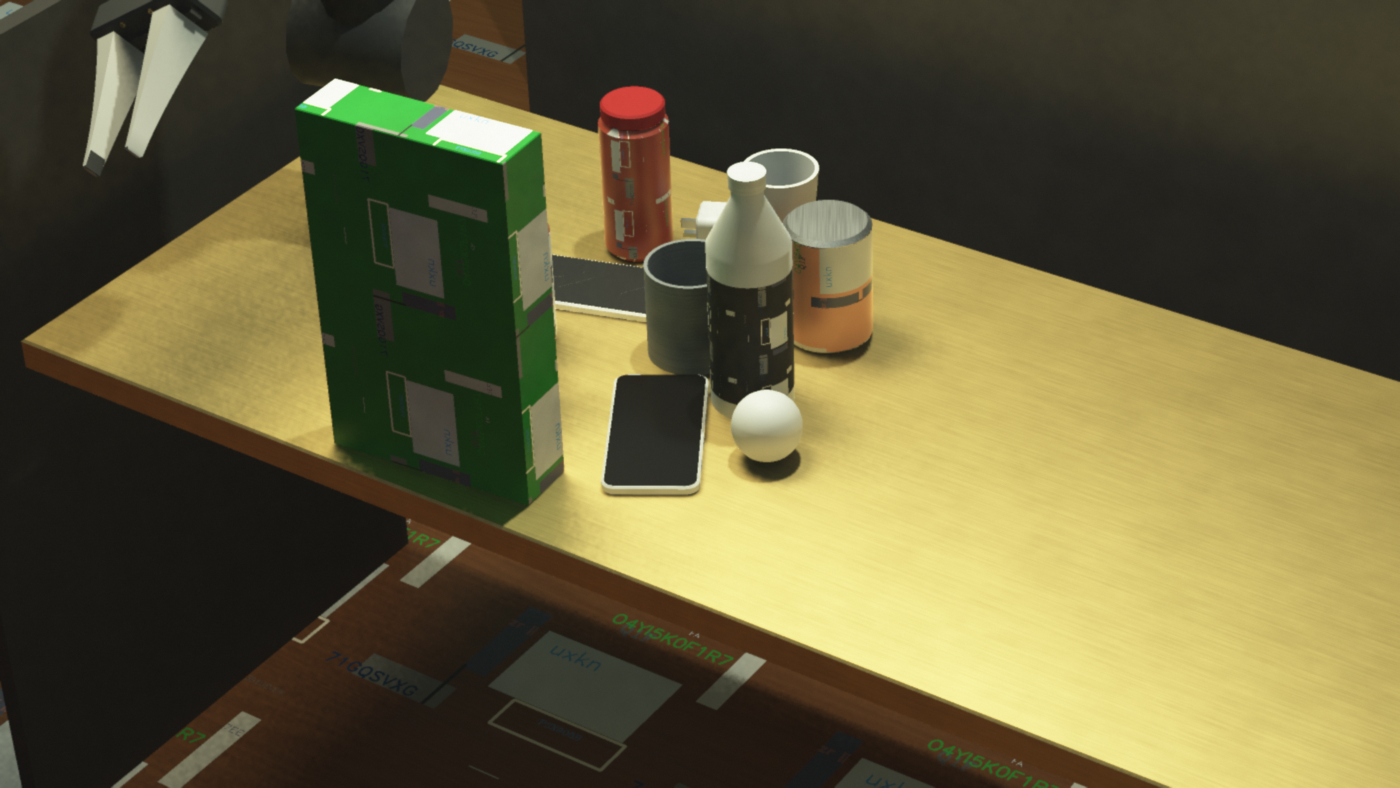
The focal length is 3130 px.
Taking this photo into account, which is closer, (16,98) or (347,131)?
(347,131)

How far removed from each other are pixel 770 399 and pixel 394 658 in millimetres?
923

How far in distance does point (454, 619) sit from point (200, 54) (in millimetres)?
721

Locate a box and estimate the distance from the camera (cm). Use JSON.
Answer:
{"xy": [433, 288], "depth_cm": 237.3}

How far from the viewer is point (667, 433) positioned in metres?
2.505

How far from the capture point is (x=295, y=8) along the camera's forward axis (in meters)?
2.690

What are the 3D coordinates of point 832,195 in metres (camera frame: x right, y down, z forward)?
(0.129, -0.193, 3.052)

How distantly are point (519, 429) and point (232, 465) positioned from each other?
2.557 feet

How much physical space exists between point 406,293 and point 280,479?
83.6 centimetres

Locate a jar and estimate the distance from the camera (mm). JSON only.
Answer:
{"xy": [635, 172], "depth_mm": 2682}

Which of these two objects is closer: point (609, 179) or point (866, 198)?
point (609, 179)

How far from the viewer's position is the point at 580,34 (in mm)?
3139

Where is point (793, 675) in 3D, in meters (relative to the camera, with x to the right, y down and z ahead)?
(0.096, 0.288, 3.210)

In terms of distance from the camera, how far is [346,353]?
2460 mm

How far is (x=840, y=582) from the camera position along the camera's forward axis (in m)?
2.350

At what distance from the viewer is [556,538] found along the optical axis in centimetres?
240.7

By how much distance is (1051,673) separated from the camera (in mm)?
2253

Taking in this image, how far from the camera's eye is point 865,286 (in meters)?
2.584
